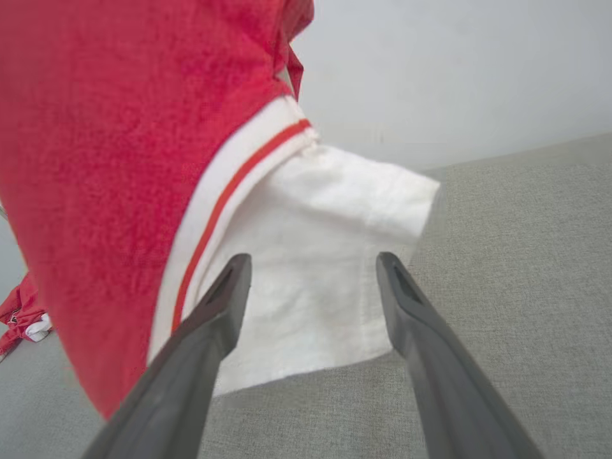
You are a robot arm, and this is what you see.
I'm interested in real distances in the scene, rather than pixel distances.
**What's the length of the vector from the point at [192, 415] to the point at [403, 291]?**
0.060 m.

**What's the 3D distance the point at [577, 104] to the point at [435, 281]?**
0.407 m.

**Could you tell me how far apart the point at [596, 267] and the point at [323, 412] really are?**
0.215 m.

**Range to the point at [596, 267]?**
0.203 m.

